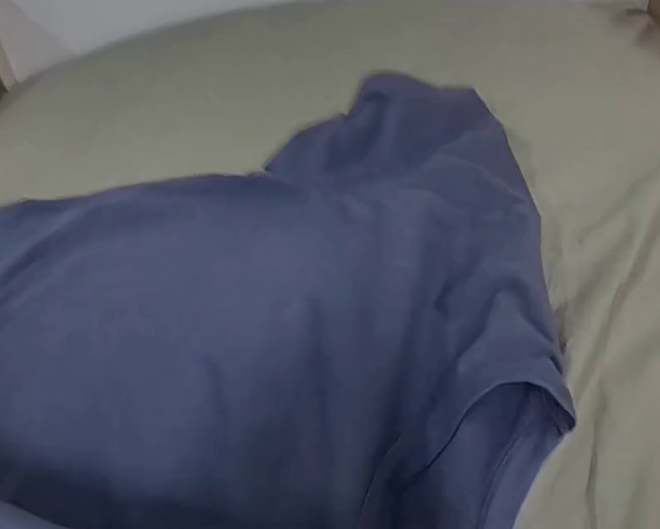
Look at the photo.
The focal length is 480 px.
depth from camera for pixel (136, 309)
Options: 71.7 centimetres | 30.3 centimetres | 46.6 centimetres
30.3 centimetres
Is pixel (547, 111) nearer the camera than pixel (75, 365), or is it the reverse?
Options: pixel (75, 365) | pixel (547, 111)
pixel (75, 365)
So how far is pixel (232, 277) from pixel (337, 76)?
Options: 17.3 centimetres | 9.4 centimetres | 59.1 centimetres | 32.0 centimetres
32.0 centimetres
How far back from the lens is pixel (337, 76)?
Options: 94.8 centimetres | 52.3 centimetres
52.3 centimetres
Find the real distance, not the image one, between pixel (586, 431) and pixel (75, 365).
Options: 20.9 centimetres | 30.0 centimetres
30.0 centimetres
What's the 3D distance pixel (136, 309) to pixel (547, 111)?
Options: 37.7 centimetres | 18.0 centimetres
37.7 centimetres
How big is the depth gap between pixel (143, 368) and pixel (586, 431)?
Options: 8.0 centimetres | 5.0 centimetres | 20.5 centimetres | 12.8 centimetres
8.0 centimetres
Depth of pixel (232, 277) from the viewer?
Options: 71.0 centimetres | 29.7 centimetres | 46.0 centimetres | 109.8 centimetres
29.7 centimetres
